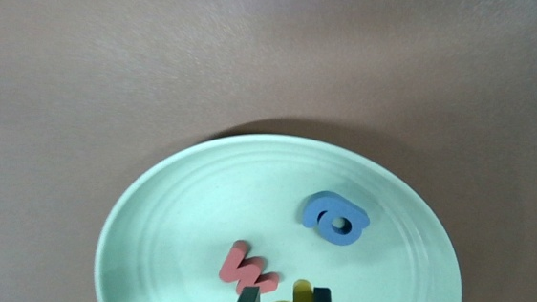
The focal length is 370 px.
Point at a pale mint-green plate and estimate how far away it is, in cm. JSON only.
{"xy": [225, 190], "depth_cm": 20.0}
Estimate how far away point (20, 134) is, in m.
0.20
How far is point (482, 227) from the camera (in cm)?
20.7
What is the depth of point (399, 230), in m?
0.20
